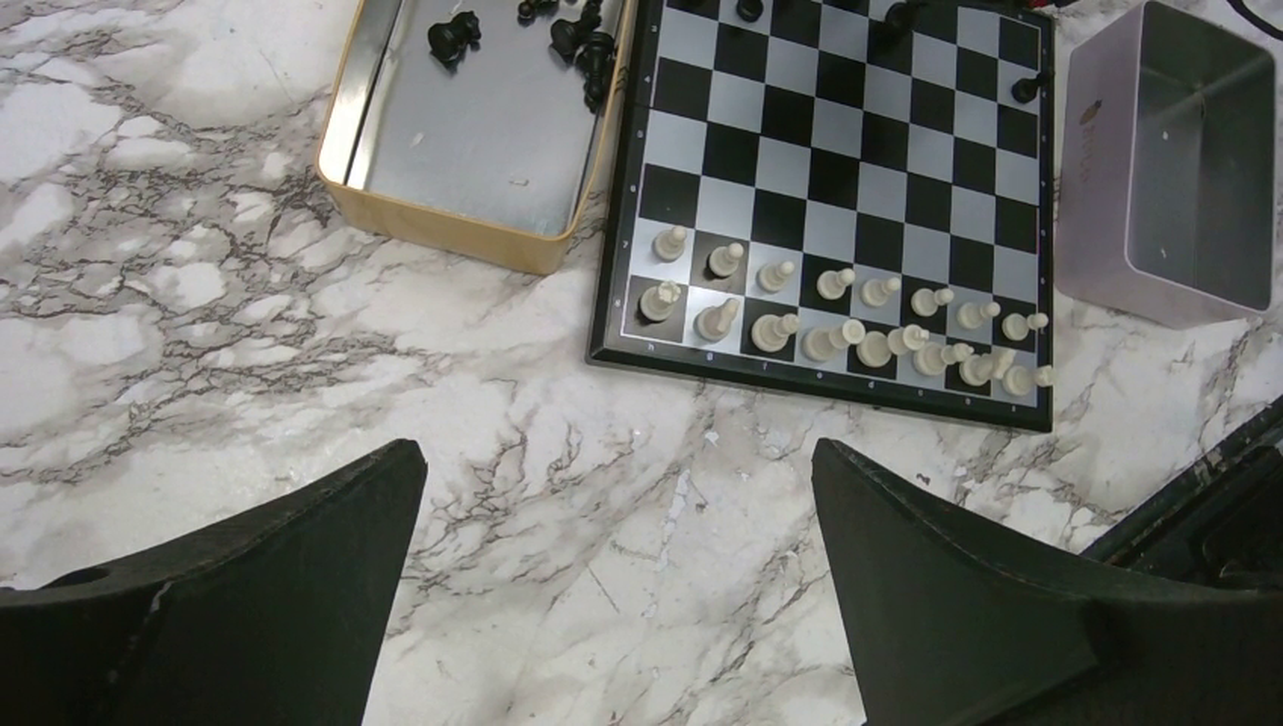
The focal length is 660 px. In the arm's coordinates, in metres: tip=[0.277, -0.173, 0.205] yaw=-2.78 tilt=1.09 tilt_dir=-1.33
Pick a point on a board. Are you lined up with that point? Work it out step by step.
Board: pixel (840, 150)
Going straight down, the gripper lands at: (544, 482)
Error right in the picture ≈ 0.164 m
Error up in the picture ≈ 0.190 m
Picture right, in the arm's axes = (cos(yaw), sin(yaw)) = (cos(-2.78), sin(-2.78)) = (-0.935, -0.354)
Picture up, in the arm's axes = (-sin(yaw), cos(yaw)) = (0.354, -0.935)
Move = error right × picture right + error up × picture up = 0.164 × (-0.935, -0.354) + 0.190 × (0.354, -0.935) = (-0.086, -0.236) m
Target = tip + move = (0.277, -0.173) + (-0.086, -0.236) = (0.191, -0.409) m
Length of the move = √((-0.086)² + (-0.236)²) = 0.251 m
Lined up (within 0.02 m)? 0.251 ≥ 0.02, so no
